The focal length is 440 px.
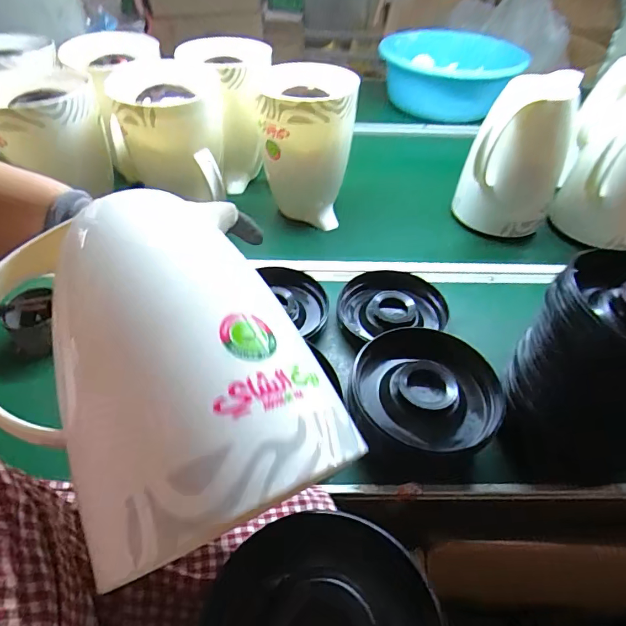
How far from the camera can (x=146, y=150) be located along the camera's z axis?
682 mm

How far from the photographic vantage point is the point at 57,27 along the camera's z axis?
0.961 metres

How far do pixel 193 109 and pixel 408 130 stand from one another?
0.651 m

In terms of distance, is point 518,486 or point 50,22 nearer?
point 518,486

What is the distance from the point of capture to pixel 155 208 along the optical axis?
1.042ft

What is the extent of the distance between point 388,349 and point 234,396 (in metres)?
0.322

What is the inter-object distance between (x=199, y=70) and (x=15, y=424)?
2.191 feet

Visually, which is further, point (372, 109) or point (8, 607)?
point (372, 109)

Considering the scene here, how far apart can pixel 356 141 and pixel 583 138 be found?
489 millimetres

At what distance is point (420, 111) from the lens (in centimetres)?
114.4

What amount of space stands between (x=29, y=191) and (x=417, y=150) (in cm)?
96.4

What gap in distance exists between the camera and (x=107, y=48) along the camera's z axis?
78.1 centimetres

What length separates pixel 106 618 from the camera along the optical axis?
0.306 meters

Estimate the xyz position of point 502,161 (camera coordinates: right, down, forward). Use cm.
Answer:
(30.3, -24.3, 70.6)

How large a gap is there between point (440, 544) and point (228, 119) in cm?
71.5

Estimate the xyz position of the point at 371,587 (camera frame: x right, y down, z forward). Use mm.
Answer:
(41, 192, 308)

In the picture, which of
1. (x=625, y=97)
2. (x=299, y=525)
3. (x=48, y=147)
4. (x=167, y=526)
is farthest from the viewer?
(x=625, y=97)

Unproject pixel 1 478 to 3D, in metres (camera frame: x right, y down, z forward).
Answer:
(-0.179, 0.095, 0.252)

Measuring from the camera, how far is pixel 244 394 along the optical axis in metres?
0.217

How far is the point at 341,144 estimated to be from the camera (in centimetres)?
69.9

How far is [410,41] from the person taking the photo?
1183mm

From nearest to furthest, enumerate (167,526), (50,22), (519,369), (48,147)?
(167,526) → (519,369) → (48,147) → (50,22)

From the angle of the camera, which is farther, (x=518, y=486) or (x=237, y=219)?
(x=518, y=486)
